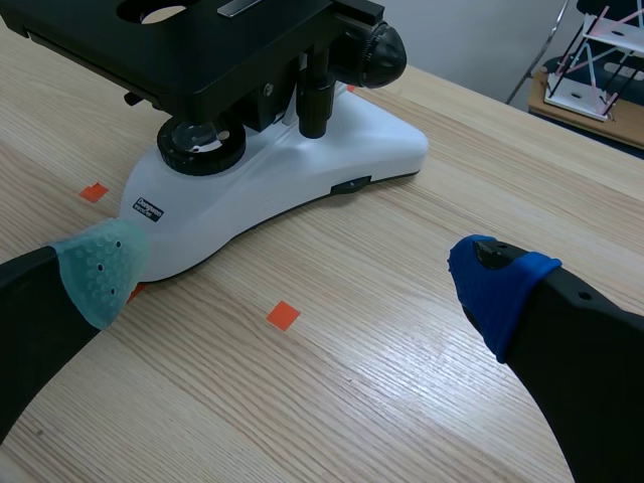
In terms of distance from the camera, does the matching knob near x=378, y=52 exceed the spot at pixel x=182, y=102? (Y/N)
Y.
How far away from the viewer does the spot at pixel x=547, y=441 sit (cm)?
27.4 cm.
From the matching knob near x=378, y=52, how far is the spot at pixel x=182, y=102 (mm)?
176 mm.
